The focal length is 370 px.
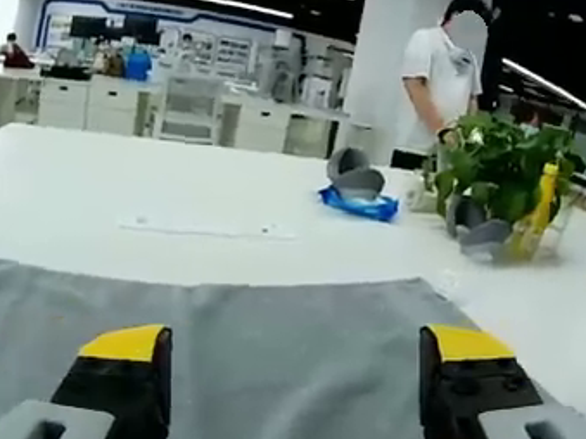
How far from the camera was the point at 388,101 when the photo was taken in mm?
3255

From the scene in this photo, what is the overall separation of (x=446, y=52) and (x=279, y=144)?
5.393ft

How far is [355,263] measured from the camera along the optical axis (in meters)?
0.561

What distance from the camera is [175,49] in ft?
16.732

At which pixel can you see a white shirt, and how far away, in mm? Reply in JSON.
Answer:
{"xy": [436, 87], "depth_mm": 1599}

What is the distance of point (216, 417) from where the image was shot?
25.1 centimetres

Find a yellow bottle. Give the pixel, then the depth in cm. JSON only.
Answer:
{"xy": [541, 211], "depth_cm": 63.8}

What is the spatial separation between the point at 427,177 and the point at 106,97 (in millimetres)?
2380

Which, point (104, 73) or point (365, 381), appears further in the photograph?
point (104, 73)

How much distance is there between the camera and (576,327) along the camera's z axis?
17.05 inches

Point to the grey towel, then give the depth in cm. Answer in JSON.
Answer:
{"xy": [30, 332], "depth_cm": 26.3}

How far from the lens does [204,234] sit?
55.3 centimetres

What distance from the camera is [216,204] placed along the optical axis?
676 millimetres

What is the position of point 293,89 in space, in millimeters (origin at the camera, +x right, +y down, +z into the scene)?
(-8, -1340, 3621)

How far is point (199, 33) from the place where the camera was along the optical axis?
5.105m

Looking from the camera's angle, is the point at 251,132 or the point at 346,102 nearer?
the point at 251,132

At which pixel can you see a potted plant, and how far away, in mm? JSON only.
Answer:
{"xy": [505, 166], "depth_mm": 676}

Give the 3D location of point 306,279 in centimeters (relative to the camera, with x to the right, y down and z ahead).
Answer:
(1.8, 8.1, 49.3)

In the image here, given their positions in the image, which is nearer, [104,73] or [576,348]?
[576,348]

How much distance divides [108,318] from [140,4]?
616.9 centimetres

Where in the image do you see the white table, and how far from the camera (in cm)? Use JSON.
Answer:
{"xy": [30, 184], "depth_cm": 54.6}

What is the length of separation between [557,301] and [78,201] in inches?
33.00
